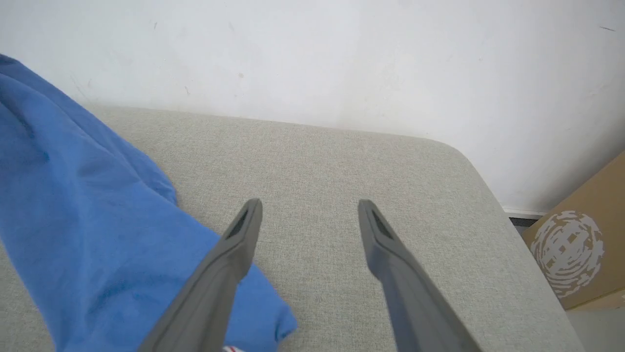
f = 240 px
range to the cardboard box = 22.7 inches.
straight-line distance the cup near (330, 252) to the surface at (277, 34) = Cup not found.
